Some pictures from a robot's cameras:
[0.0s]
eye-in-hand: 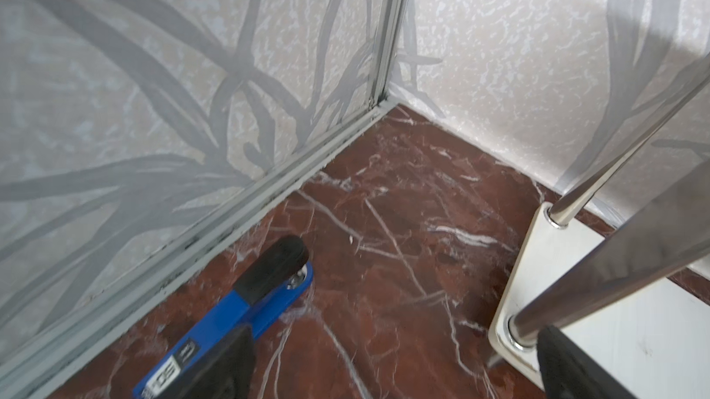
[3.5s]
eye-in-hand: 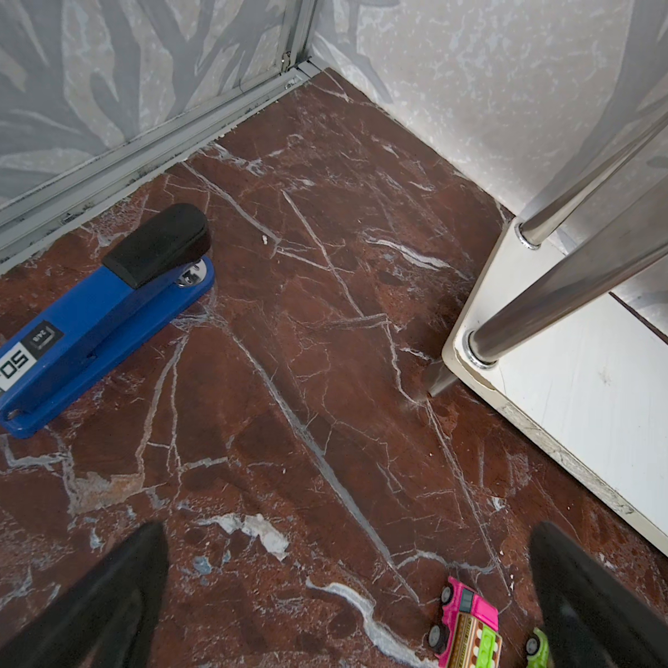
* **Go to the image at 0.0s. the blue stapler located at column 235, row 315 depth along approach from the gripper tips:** 4.0in
